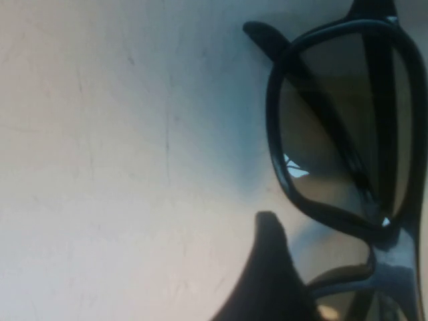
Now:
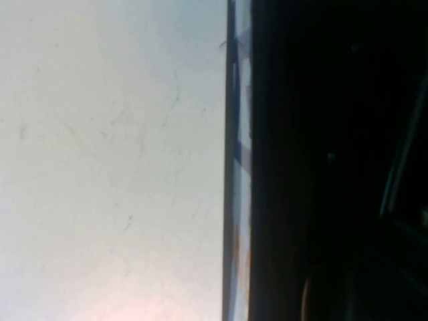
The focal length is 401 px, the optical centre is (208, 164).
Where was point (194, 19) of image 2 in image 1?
out of view
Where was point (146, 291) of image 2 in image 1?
out of view
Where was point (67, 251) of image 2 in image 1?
out of view
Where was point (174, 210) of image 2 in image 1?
out of view
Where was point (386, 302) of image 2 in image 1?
on the gripper
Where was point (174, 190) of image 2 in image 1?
out of view
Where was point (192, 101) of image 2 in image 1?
out of view
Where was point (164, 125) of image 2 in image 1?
out of view
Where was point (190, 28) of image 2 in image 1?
out of view
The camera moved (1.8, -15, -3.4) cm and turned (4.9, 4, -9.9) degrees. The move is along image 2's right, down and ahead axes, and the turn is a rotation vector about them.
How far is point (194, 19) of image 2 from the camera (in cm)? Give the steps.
In image 1: out of view, so can't triangulate
Estimated depth ≈ 13.6 cm
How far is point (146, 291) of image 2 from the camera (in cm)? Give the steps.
In image 1: out of view, so can't triangulate
Estimated depth ≈ 15.1 cm
